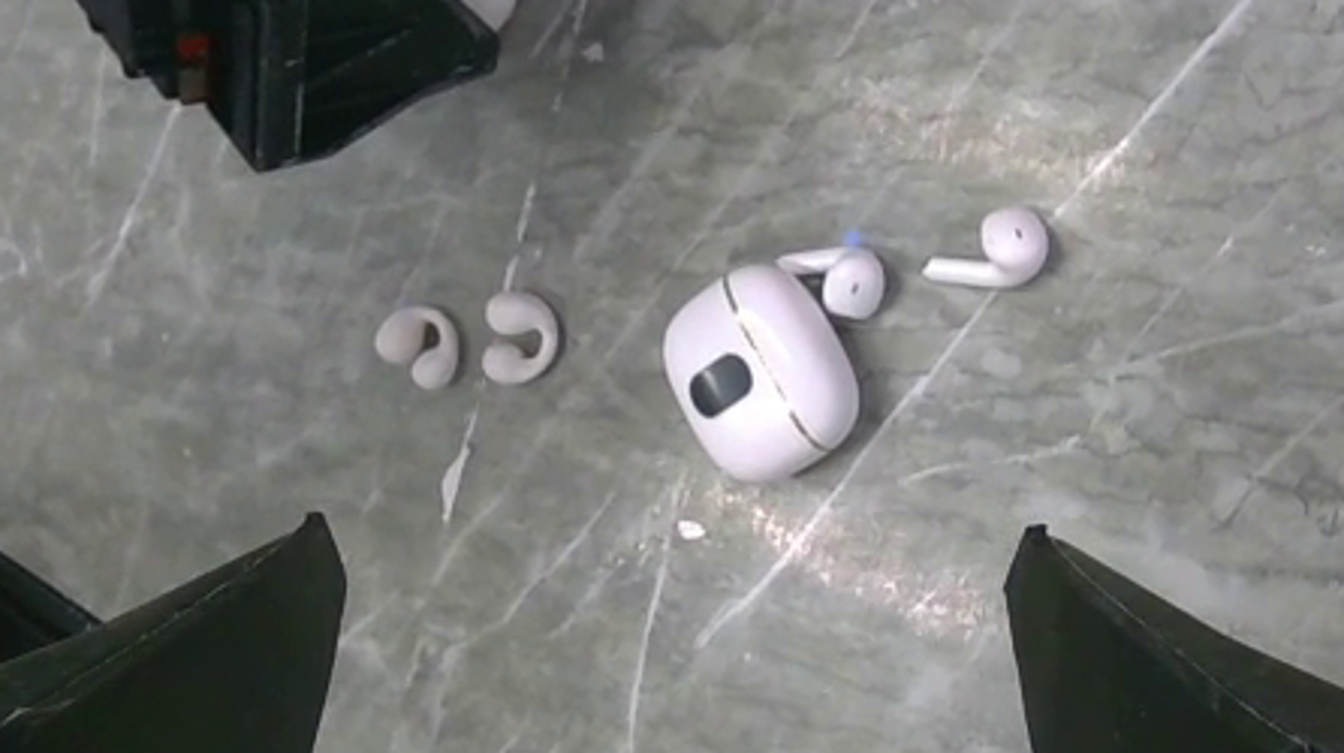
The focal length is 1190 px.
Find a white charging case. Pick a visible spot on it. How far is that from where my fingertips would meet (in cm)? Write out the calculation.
Where the fingertips would meet: at (669, 559), depth ≈ 14.9 cm
White charging case: at (754, 356), depth ≈ 30.0 cm
Ahead = object depth - fingertip depth = 30.0 - 14.9 = 15.1 cm
Right of the fingertips ≈ 1.6 cm
Down from the fingertips ≈ -3.2 cm
Total distance = √(ahead² + right² + down²) = √(15.1² + 1.6² + (-3.2)²) = 15.5 cm
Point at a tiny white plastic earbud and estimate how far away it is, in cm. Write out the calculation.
Position in the image: (420, 335)
Edge pixels: (390, 319), (455, 368)
Apparent span = √((455 - 390)² + (368 - 319)²) = 81 px
Physical span ≈ 2.6 cm
Distance from the camera = focal length × physical span / apparent span = 1190 × 2.6 / 81 = 38.2 cm
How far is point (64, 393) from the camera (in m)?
0.473
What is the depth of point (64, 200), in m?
0.471
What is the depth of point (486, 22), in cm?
35.9
